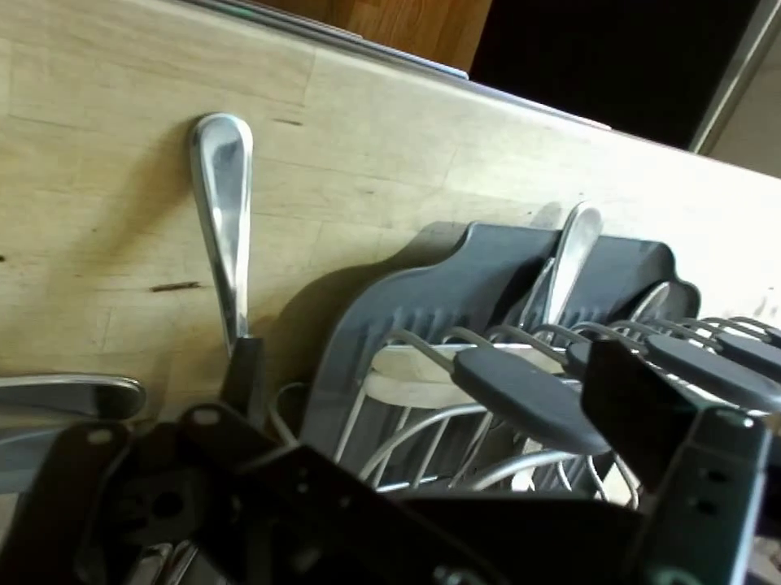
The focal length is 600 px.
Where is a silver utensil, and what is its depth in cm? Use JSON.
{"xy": [220, 143], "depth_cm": 21.8}
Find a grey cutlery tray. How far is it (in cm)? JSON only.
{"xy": [465, 291], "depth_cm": 29.9}
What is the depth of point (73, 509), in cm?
8.9
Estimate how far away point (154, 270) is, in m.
0.24
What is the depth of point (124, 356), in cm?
25.3
